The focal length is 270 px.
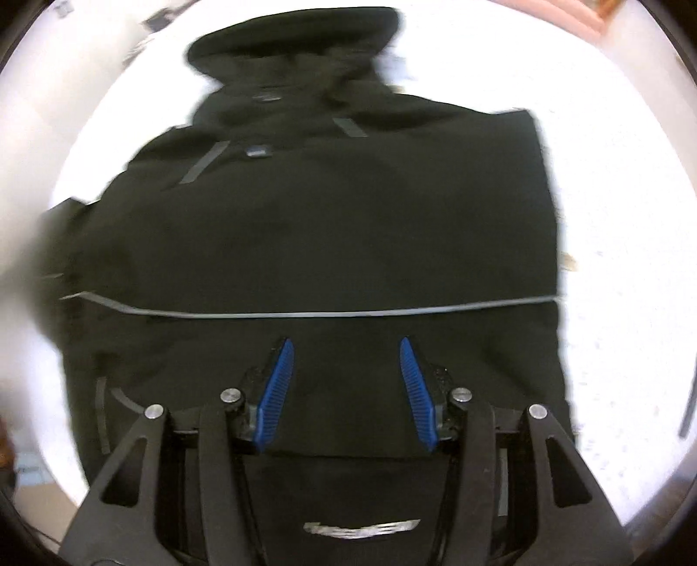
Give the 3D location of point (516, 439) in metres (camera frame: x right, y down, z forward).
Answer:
(0.051, 0.045, 0.056)

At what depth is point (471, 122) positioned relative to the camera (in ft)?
0.584

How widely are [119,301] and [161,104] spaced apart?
0.389 m

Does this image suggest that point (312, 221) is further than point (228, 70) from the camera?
No

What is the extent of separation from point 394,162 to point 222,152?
167 mm

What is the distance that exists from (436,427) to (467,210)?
13.8 cm

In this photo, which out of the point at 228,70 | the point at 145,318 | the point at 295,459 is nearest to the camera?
the point at 295,459

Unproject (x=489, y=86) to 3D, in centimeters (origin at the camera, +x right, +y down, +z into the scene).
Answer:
(20.2, -27.4, 25.1)

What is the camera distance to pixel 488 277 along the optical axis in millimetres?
146

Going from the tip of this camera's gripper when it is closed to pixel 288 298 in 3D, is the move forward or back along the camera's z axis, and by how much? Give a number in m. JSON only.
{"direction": "forward", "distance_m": 0.032}

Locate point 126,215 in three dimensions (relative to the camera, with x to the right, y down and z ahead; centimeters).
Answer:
(-21.9, -6.9, 19.5)

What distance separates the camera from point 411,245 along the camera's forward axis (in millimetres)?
158

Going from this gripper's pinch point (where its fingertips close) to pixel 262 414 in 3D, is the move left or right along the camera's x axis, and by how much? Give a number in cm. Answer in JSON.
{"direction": "left", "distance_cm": 2.4}

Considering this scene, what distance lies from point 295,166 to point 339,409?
0.570 ft

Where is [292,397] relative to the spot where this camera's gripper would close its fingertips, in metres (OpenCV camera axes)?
(-0.030, 0.028, 0.010)

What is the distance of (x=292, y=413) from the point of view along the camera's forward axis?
0.136 metres

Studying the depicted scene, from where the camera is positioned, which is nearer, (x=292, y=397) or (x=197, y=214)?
(x=292, y=397)

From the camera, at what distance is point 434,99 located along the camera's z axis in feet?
0.815

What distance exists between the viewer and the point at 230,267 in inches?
6.86

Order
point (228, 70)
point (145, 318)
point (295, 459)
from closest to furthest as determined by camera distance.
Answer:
point (295, 459), point (145, 318), point (228, 70)

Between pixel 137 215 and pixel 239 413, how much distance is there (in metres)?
0.236

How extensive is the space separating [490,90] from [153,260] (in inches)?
17.37

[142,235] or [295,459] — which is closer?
[295,459]

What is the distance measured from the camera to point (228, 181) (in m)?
0.195

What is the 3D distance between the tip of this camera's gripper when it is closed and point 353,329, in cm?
2.3

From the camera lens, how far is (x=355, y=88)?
0.221 metres

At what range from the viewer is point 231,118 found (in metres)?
0.229
